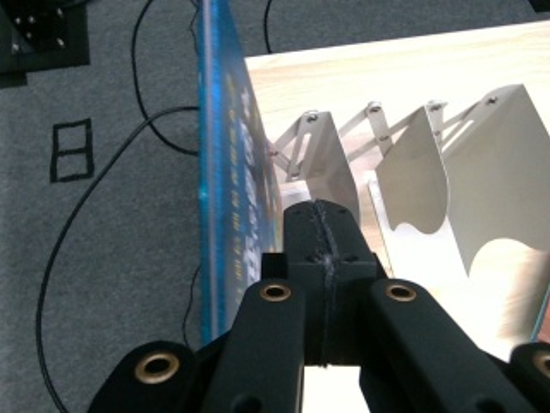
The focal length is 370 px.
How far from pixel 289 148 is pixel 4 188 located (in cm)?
111.0

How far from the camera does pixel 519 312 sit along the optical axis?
40.8 centimetres

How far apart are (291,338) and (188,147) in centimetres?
116.4

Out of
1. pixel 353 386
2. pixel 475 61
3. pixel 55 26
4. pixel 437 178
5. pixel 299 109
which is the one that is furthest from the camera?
pixel 55 26

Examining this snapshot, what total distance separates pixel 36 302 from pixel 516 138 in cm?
113.7

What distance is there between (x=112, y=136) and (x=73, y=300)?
501 mm

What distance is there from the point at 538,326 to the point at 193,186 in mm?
936

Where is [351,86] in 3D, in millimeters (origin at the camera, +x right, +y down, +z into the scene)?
(103, -161, 499)

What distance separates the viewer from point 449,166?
420 mm

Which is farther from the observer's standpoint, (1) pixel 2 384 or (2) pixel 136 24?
(2) pixel 136 24

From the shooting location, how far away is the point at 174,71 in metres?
1.268

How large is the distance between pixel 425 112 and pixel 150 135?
1029mm

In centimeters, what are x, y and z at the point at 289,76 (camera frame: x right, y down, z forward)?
(2.0, -17.4, 49.8)

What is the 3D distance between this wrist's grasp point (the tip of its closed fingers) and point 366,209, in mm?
340

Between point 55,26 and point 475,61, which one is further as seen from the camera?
point 55,26

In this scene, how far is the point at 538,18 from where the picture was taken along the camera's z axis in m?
1.462

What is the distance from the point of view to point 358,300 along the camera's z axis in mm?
85

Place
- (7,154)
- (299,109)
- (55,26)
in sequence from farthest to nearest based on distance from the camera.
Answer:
(55,26), (7,154), (299,109)

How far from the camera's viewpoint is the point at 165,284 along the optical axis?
103.6cm

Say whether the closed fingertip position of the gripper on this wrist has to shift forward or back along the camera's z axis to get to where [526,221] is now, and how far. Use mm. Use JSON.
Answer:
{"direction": "forward", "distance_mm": 208}

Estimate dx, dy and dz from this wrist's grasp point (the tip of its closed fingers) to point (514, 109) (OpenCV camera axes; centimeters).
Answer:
(19.4, -9.1, 20.0)

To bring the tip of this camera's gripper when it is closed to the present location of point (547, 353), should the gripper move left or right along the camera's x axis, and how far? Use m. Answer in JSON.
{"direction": "right", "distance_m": 0.032}

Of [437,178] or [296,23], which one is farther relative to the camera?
[296,23]

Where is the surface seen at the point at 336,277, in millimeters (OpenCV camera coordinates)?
(14, 16, 85)

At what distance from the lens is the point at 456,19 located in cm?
143.5

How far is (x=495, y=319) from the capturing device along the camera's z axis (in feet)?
1.327

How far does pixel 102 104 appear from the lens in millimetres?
1214
